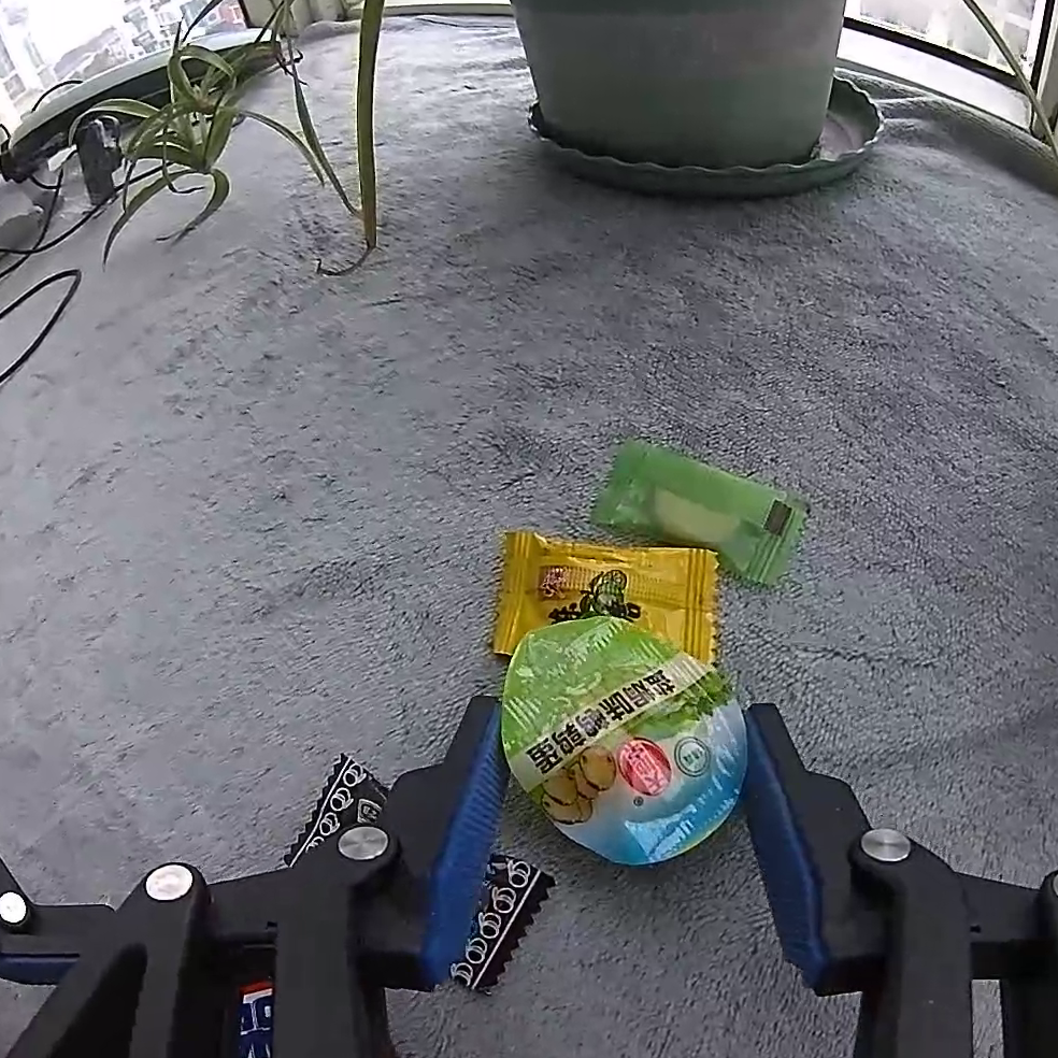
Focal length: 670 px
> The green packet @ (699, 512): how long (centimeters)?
I'd put the green packet @ (699, 512) at 4.8 centimeters.
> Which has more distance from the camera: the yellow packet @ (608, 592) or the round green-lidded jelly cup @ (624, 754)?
The yellow packet is more distant.
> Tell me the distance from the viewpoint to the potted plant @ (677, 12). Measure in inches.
Looks like 6.1 inches.
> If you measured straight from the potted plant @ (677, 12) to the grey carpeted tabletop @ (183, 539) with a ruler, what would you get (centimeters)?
Approximately 22.1 centimeters.
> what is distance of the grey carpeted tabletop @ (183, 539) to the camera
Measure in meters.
I'd say 0.166 meters.
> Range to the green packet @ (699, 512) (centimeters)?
That's 14.9 centimeters.
